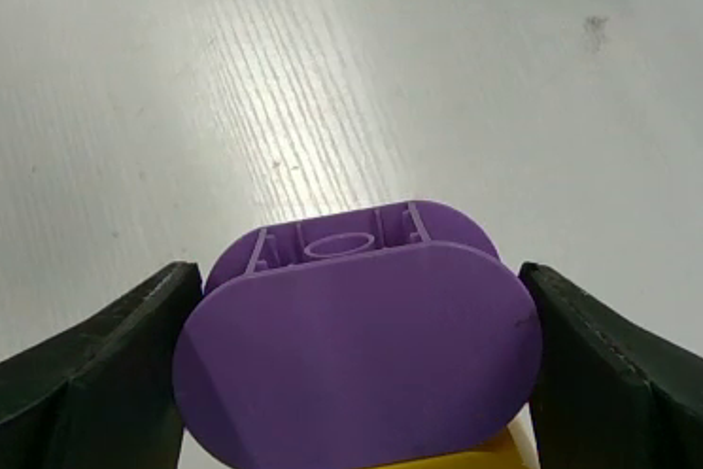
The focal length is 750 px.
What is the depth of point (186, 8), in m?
0.316
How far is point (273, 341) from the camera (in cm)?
12.3
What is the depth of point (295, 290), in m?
0.121
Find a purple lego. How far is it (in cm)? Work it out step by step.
Pixel: (356, 339)
Edge pixels: (175, 372), (534, 308)
Span in pixels = √((534 - 175)² + (372 - 308)²) = 365 px
Actual span ≈ 6.1 cm
Depth = focal length · actual span / span in pixels = 750 · 6.1 / 365 = 12.5 cm
